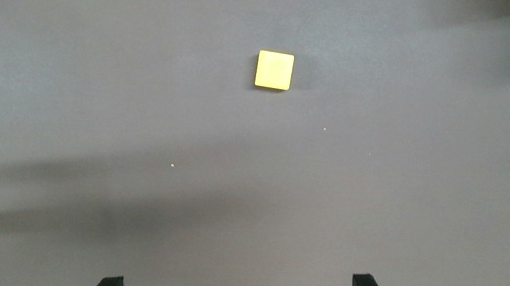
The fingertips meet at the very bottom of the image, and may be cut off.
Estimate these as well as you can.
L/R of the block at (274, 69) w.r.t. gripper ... Right.
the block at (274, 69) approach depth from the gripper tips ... 0.391 metres.
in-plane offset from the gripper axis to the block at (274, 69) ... 0.028 metres right, 0.116 metres up.
